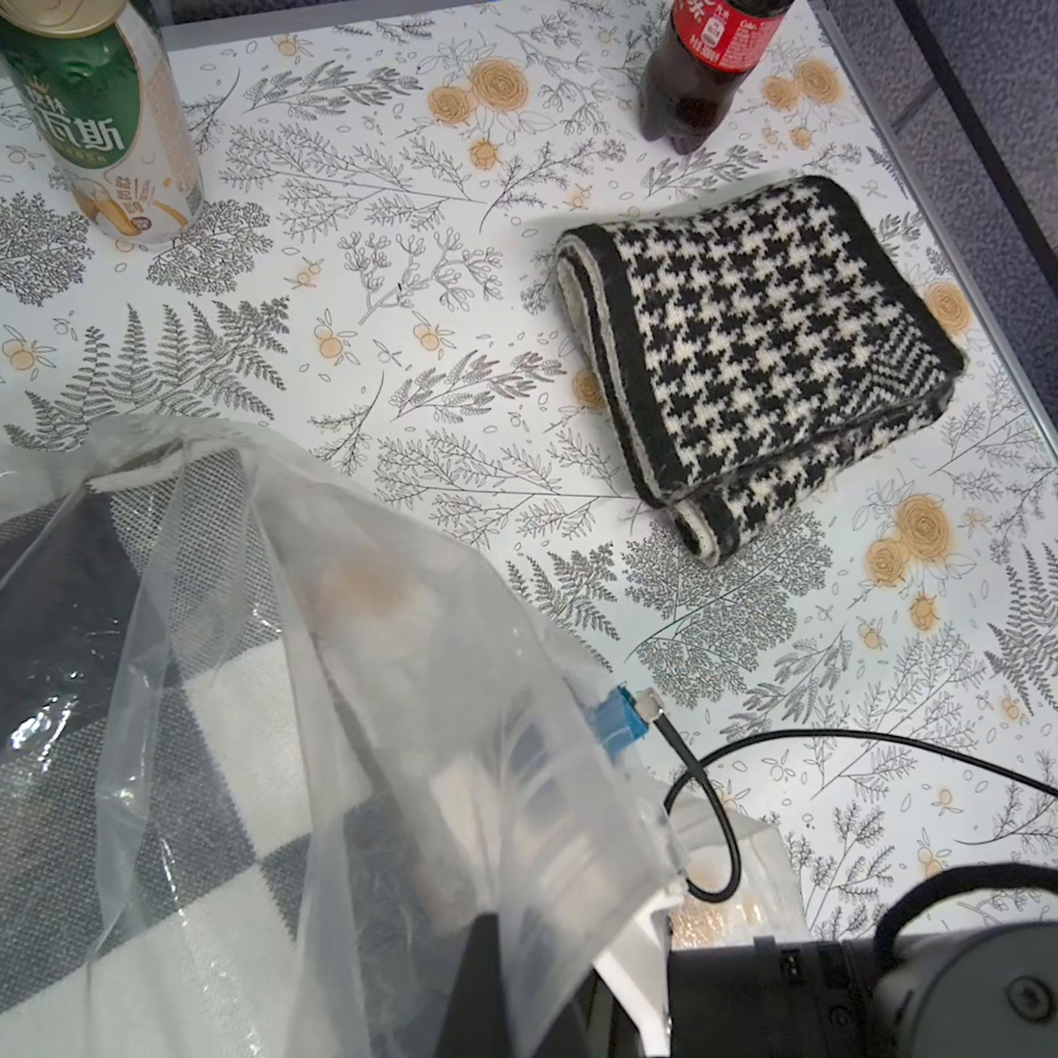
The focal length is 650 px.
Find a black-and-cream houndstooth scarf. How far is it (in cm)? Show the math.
Position in the image: (770, 355)
Edges: (664, 218), (833, 472)
Apparent size = √((833 - 664)² + (472 - 218)²) = 305 px
Physical size ≈ 17.5 cm
Depth = focal length · physical size / apparent size = 650 · 17.5 / 305 = 37.3 cm
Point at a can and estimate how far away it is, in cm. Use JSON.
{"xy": [81, 50], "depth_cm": 25.7}
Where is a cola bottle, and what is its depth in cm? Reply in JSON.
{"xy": [692, 74], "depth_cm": 40.3}
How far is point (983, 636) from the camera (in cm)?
43.1
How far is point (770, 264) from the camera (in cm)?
40.1
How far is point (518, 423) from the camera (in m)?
0.388
